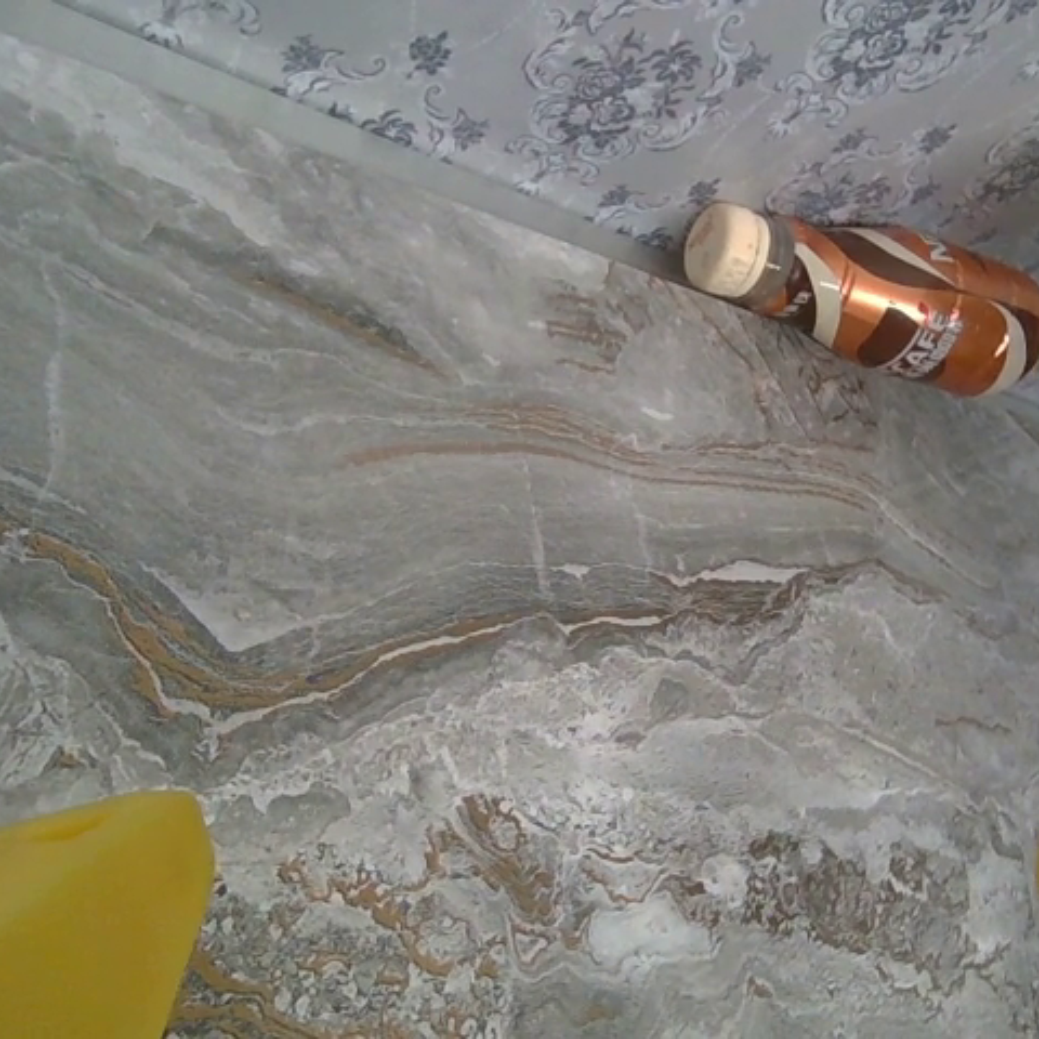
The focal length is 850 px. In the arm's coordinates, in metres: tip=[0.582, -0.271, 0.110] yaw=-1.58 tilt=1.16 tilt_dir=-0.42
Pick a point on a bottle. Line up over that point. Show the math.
Bottle: at (899, 301)
Going straight down, the gripper lands at: (297, 908)
Offset right in the image ≈ 0.175 m
Offset up in the image ≈ 0.228 m
Image right, in the arm's axes = (cos(yaw), sin(yaw)) = (cos(-1.58), sin(-1.58)) = (-0.009, -1.000)
Image up, in the arm's axes = (-sin(yaw), cos(yaw)) = (1.000, -0.009)
Move = offset right × image right + offset up × image up = 0.175 × (-0.009, -1.000) + 0.228 × (1.000, -0.009) = (0.226, -0.177) m
Goal = tip + move = (0.582, -0.271) + (0.226, -0.177) = (0.808, -0.448) m
Distance to move = √(0.226² + (-0.177)²) = 0.287 m
Lined up already (within 0.02 m)? 0.287 ≥ 0.02, so no
